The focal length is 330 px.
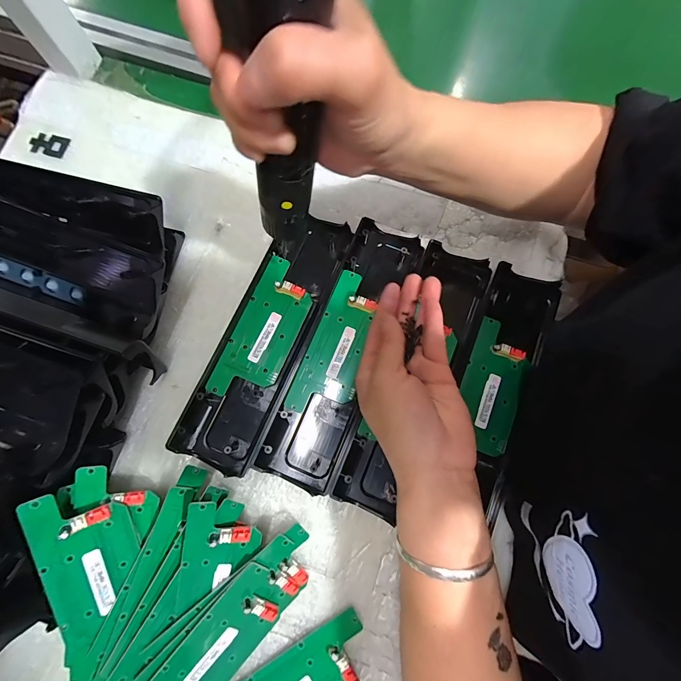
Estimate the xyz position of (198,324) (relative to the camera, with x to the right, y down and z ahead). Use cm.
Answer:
(-13.5, -1.5, 31.8)

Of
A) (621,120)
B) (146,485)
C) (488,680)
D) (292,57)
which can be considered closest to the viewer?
(292,57)

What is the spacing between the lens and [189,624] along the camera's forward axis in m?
0.241

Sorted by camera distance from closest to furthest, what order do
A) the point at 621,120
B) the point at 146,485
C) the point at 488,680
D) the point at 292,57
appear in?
the point at 292,57, the point at 488,680, the point at 621,120, the point at 146,485

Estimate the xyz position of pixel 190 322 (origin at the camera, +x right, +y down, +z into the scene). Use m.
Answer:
(-0.144, -0.017, 0.319)

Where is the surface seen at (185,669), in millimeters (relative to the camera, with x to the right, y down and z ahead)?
(-113, 240, 244)

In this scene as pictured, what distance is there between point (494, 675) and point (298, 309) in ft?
0.910

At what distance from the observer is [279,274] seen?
319 millimetres

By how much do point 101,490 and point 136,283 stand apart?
0.533ft

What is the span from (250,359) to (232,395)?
0.121 feet

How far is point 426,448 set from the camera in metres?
0.193

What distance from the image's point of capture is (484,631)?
0.617 feet

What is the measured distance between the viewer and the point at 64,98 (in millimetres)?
369

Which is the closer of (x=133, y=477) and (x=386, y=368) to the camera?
(x=386, y=368)

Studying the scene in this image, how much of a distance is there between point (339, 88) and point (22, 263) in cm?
30.3

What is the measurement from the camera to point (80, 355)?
0.234 m

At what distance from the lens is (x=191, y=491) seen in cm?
26.2

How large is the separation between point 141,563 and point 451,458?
0.776 feet

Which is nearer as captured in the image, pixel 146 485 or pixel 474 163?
pixel 474 163

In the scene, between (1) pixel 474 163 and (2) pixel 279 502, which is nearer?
(1) pixel 474 163

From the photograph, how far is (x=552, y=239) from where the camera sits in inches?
13.51

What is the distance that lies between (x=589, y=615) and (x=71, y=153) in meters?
0.560

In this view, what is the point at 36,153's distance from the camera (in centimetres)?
35.4
